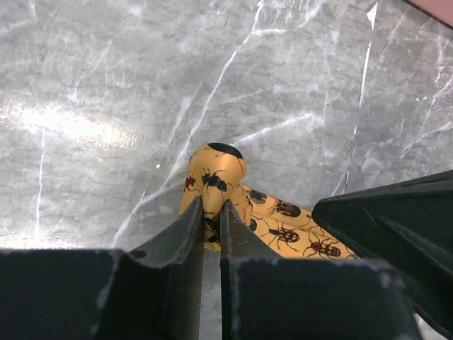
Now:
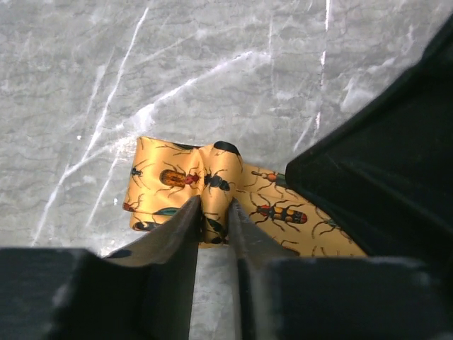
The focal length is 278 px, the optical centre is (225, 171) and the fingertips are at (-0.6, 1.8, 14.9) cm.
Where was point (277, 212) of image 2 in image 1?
[322, 248]
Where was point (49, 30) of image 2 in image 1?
[133, 45]
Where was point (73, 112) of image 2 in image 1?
[154, 139]
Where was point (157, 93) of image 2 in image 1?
[237, 135]
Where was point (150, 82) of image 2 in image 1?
[232, 123]
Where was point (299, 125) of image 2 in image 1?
[336, 179]
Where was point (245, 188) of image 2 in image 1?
[302, 227]
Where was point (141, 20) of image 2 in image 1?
[229, 62]
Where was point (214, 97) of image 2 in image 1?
[282, 147]
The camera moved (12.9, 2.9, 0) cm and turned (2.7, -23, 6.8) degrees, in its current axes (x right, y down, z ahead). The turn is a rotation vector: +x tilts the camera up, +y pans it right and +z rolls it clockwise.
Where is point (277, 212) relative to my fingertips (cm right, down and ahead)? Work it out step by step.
In image 1: (322, 248)
Lens distortion: small
Corrected for the turn = (322, 248) rotated by (-2.7, 23, -6.8) degrees = (494, 263)
Disparity in x = 494 − 277 = 217 px
Pixels from centre = 494 − 225 = 269 px
Depth = (focal length × move right − pixels from centre × move ahead) ÷ disparity = (278 × 12.9 − 269 × 0) ÷ 217 = (3586.2 − 0) ÷ 217 = 3586.2 ÷ 217 = 16.5 cm
Right of the camera = (x − centre x) × depth ÷ focal length = (277 − 225) × 16.5 ÷ 278 = 3.1 cm
Down from the camera = (y − centre y) × depth ÷ focal length = (212 − 171) × 16.5 ÷ 278 = 2.4 cm
Offset = (right, down, depth) − fingertips = (3.1, 2.4, 16.5) − (-0.6, 1.8, 14.9) = (3.7, 0.6, 1.6) cm
Is that point where the fingertips would close? maybe
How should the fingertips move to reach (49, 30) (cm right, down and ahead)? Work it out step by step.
In image 1: (133, 45)
Lens distortion: small
Corrected for the turn = (133, 45) rotated by (-2.7, 23, -6.8) degrees = (236, 72)
Disparity in x = 236 − 49 = 187 px
Pixels from centre = 236 − 225 = 11 px
Depth = (focal length × move right − pixels from centre × move ahead) ÷ disparity = (278 × 12.9 − 11 × 0) ÷ 187 = (3586.2 − 0) ÷ 187 = 3586.2 ÷ 187 = 19.2 cm
Right of the camera ≈ -12.3 cm
Down from the camera ≈ -9.9 cm
Offset = (right, down, depth) − fingertips = (-12.3, -9.9, 19.2) − (-0.6, 1.8, 14.9) = (-11.7, -11.7, 4.3) cm
Is that point where the fingertips would close? no
